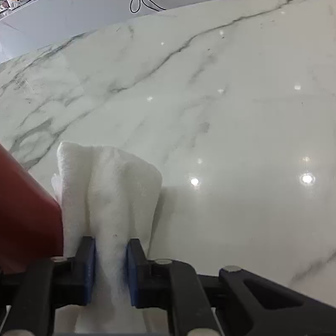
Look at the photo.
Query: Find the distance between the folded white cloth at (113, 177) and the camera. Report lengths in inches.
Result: around 5.5 inches
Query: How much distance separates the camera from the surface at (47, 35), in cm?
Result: around 158.5 centimetres
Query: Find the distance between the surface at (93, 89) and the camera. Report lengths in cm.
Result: around 32.4 centimetres
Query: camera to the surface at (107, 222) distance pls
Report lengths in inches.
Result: around 5.1 inches
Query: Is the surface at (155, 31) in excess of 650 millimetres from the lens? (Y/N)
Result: N
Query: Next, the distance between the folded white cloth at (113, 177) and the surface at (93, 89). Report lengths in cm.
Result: around 21.1 centimetres
